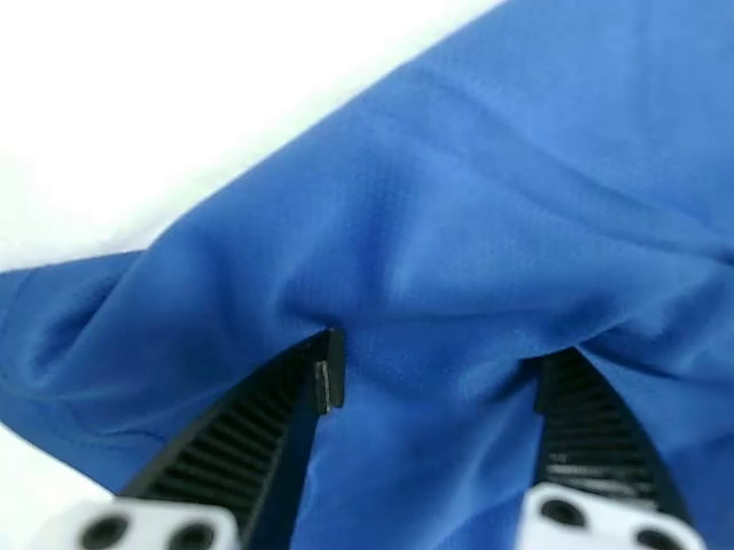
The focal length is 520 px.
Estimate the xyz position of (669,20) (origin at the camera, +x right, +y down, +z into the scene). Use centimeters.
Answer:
(5.1, -4.1, 8.5)

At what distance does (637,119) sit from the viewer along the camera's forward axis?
0.300ft

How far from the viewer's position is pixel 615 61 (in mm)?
89

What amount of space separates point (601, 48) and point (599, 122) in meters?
0.012

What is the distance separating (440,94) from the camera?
0.298 feet

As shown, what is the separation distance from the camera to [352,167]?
0.095 metres

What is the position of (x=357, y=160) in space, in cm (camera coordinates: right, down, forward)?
(0.0, -1.9, 9.5)

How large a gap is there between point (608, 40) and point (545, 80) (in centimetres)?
1.2

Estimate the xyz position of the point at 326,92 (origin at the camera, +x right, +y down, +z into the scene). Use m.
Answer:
(-0.005, -0.032, 0.096)

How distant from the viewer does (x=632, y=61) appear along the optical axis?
0.089m

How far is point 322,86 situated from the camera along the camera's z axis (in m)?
0.096

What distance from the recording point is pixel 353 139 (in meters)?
0.094

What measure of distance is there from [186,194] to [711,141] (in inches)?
3.86

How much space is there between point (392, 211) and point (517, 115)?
1.08 inches

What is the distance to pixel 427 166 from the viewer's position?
0.095 m

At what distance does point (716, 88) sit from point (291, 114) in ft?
0.245

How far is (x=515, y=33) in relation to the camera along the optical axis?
87 millimetres
